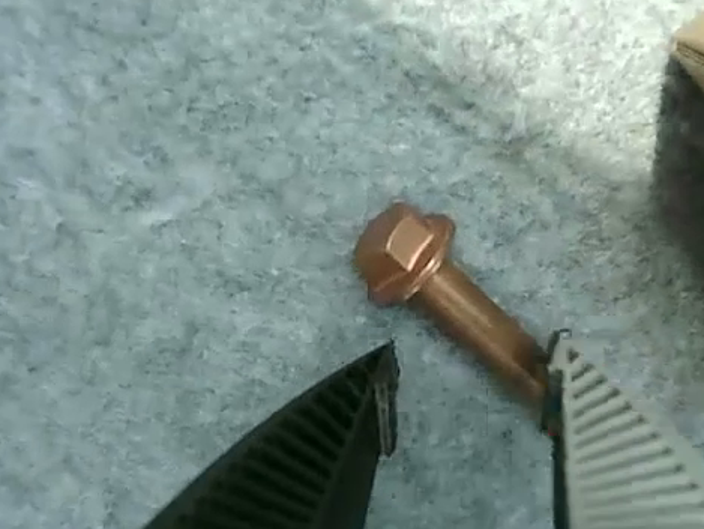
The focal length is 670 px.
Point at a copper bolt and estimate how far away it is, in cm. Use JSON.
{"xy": [404, 266], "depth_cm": 12.2}
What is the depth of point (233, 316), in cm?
13.9
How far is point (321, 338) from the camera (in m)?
0.14
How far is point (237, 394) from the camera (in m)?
0.15
